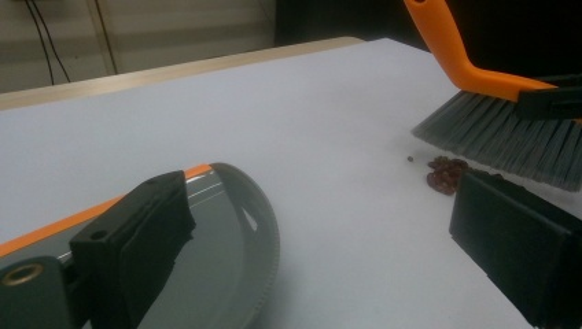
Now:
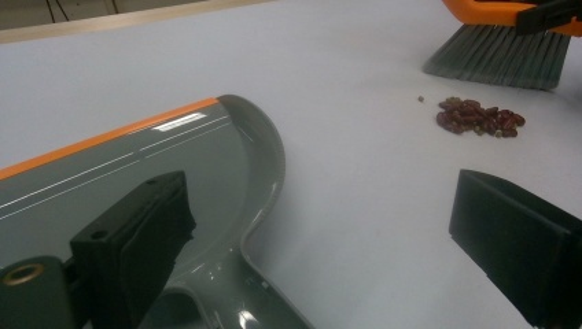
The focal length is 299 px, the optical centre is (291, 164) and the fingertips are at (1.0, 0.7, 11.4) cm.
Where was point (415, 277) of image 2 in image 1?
out of view
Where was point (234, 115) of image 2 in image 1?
[226, 183]
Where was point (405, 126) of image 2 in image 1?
[397, 189]
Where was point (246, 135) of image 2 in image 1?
[238, 204]
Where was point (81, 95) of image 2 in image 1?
[74, 163]
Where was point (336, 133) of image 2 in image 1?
[328, 199]
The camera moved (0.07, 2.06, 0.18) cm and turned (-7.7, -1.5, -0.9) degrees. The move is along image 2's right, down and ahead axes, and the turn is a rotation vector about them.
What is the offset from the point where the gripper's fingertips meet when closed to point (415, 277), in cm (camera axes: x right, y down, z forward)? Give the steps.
Same point in image 1: out of view, so can't triangulate
Estimated depth ≈ 16.3 cm
Right of the camera = (x - centre x) · depth / focal length = (415 - 291) · 16.3 / 299 = 6.8 cm
Down from the camera = (y - centre y) · depth / focal length = (277 - 164) · 16.3 / 299 = 6.2 cm
From the fingertips = (right, down, depth) - fingertips = (6.8, 6.2, 16.3) - (1.0, 0.7, 11.4) = (5.8, 5.5, 4.9) cm
Is that point where the fingertips would close? no
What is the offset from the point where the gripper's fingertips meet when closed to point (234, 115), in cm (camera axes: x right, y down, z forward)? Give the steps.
Same point in image 1: (226, 183)
Lens distortion: small
Corrected for the turn = (226, 183) rotated by (7.7, 1.5, 0.9) degrees = (234, 142)
Shift in y = 142 - 115 = 27 px
Pixels from centre = 142 - 164 = -22 px
Depth = (focal length · move down - pixels from centre · move ahead) / shift = (299 · 2.06 - (-22) · 0.18) / 27 = (615.94 - (-3.96)) / 27 = 619.9 / 27 = 23.0 cm
Right of the camera = (x - centre x) · depth / focal length = (234 - 291) · 23.0 / 299 = -4.4 cm
Down from the camera = (y - centre y) · depth / focal length = (115 - 164) · 23.0 / 299 = -3.8 cm
From the fingertips = (right, down, depth) - fingertips = (-4.4, -3.8, 23.0) - (1.0, 0.7, 11.4) = (-5.4, -4.5, 11.6) cm
Is that point where the fingertips would close? no
